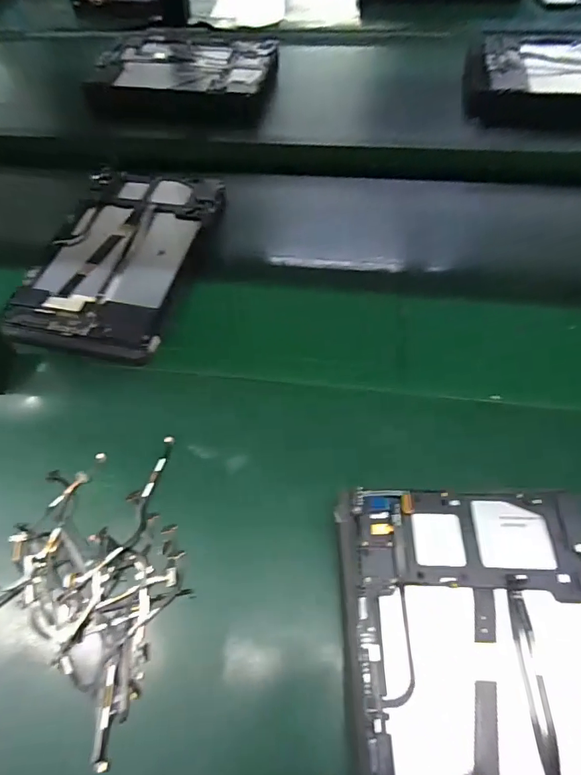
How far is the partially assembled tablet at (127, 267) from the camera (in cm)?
47.3
